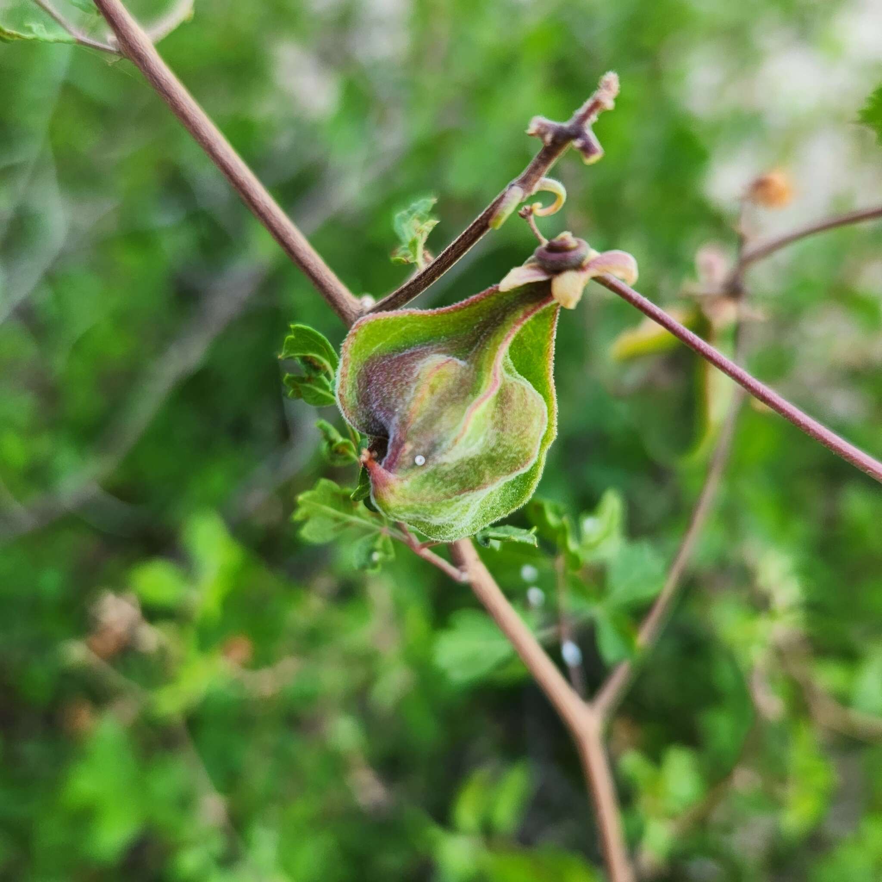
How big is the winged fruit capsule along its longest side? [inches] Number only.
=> 1
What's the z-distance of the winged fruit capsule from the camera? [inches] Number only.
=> 4
